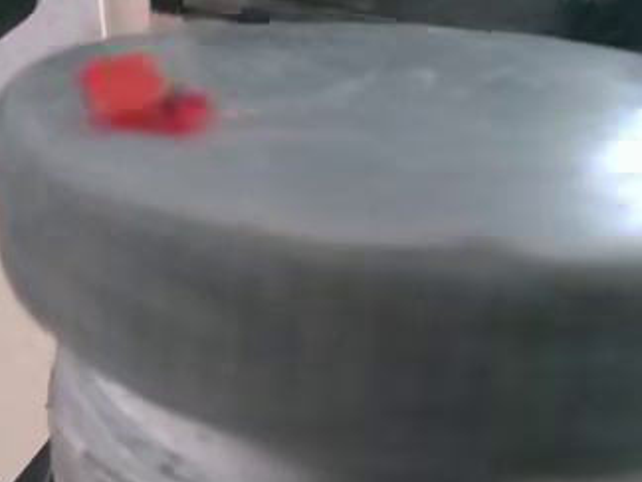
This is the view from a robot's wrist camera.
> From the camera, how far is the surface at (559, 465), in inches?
2.0 in.
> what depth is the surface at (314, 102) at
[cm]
6.8 cm.
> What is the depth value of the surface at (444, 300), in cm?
4.8 cm.
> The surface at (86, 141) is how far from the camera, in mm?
57 mm.
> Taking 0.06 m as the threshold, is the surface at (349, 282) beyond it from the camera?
No.
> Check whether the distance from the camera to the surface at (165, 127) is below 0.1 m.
Yes.
